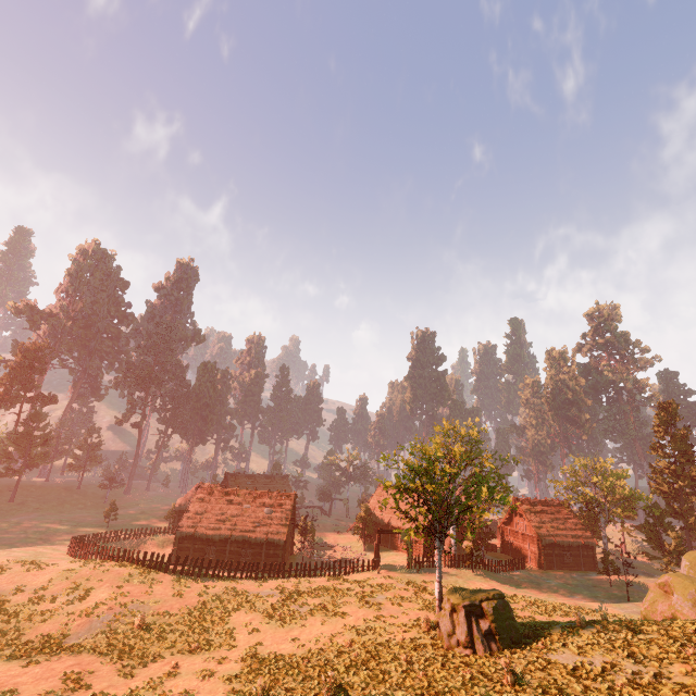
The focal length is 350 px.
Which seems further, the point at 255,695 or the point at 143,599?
the point at 143,599

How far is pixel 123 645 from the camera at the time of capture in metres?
18.8

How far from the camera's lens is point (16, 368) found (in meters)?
58.2

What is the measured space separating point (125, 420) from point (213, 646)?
195 ft

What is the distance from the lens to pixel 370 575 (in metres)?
33.0

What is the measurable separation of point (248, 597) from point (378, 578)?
492 inches

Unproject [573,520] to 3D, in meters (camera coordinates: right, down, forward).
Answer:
(31.17, 23.81, 48.06)

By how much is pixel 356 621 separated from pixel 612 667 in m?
14.2

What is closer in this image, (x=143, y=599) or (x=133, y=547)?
(x=143, y=599)

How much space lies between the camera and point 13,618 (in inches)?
776

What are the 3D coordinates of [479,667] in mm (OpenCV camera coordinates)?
(5493, 13378, 14586)

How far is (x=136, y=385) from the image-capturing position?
7044cm

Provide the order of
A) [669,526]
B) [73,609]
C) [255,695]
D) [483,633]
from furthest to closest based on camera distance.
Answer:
[669,526]
[73,609]
[483,633]
[255,695]

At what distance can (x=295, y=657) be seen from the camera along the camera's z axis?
57.1 ft

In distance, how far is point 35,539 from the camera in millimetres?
39375

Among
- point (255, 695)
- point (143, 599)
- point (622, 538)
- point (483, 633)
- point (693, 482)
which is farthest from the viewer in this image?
point (622, 538)

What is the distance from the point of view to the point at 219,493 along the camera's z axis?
43781 mm

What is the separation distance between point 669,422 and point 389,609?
5371 centimetres

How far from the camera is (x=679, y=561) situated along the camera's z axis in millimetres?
38906

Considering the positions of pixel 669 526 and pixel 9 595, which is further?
pixel 669 526

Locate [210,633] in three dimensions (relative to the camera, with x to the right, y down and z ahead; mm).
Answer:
(-8110, 16829, 20516)

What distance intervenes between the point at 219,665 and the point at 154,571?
13049mm

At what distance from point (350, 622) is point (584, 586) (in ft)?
103
